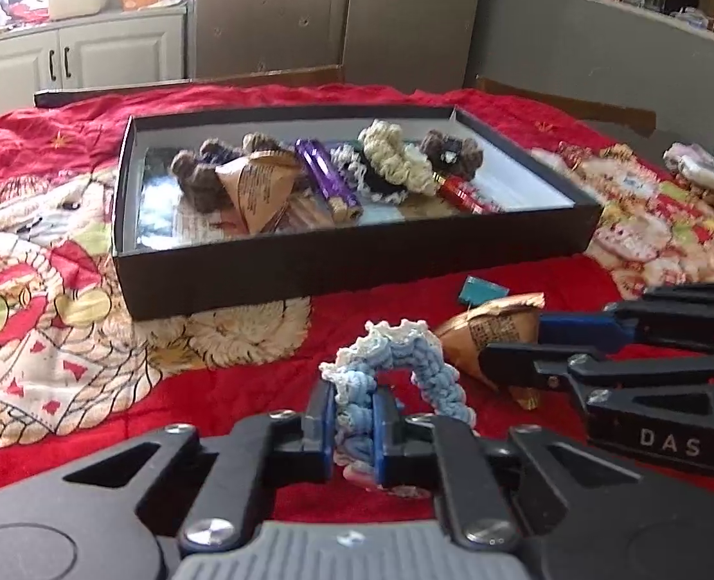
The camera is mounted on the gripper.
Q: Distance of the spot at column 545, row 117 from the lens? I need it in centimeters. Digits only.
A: 62.1
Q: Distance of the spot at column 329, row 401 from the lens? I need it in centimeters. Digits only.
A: 12.9
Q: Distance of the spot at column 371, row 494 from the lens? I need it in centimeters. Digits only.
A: 16.9
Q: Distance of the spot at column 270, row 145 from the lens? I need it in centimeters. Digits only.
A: 32.9
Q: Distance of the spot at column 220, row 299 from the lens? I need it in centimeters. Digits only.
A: 23.8
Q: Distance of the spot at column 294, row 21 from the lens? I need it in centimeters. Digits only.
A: 122.7
